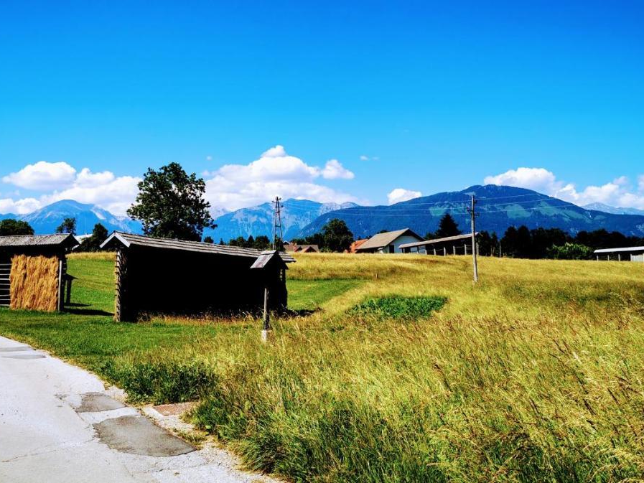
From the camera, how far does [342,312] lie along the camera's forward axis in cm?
2168

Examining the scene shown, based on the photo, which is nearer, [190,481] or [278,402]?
[190,481]

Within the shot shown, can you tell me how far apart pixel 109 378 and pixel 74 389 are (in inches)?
31.4

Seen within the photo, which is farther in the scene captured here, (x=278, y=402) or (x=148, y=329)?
(x=148, y=329)

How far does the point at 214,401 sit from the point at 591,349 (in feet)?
17.2

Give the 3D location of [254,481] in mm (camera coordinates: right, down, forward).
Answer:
(-688, 2421, 4630)

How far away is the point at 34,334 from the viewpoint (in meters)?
15.2

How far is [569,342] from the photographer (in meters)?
7.19

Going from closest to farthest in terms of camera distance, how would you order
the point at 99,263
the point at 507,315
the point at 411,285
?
the point at 507,315, the point at 411,285, the point at 99,263

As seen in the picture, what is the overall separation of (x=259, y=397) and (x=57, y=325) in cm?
1529

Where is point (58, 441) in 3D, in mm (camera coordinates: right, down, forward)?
(-3315, 2522, 5547)

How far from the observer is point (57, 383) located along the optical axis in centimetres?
858

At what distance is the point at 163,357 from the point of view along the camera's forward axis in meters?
9.07

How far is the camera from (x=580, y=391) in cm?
509

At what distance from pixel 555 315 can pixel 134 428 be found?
9.41 m

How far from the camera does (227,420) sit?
602 cm

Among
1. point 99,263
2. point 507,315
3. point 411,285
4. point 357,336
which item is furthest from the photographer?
point 99,263

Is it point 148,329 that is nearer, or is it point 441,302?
point 148,329

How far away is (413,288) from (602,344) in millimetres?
21725

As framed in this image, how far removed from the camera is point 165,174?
241ft

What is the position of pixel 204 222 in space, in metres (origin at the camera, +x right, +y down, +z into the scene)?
(-20.00, -3.25, 76.90)

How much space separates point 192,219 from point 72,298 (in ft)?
143

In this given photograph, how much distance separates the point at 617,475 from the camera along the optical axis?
3823mm
